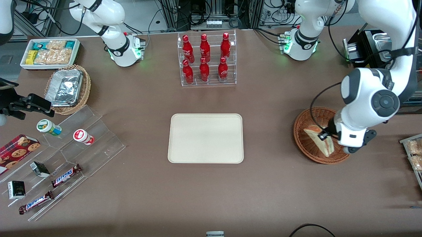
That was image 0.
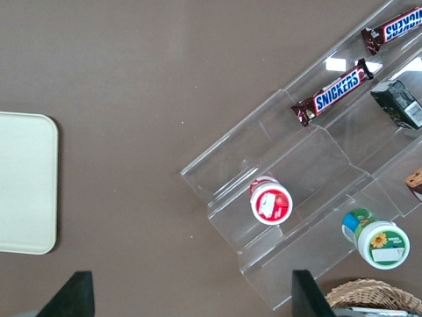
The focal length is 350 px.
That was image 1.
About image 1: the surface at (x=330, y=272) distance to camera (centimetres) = 61.2
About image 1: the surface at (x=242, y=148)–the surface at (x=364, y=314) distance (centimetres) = 34.5
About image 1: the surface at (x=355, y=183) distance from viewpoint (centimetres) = 51.1
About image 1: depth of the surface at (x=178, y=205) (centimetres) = 61.5
